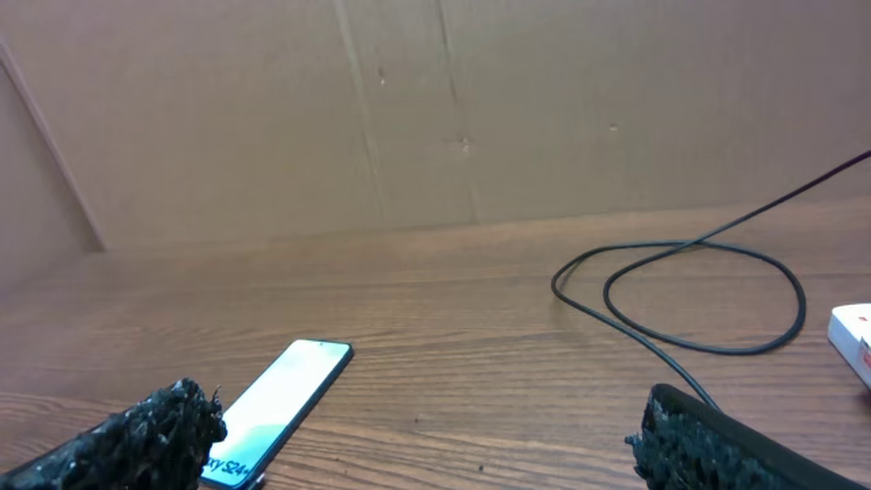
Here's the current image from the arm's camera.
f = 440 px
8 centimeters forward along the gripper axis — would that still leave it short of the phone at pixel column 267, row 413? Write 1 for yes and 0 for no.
1
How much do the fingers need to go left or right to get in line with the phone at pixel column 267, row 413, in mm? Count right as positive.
-138
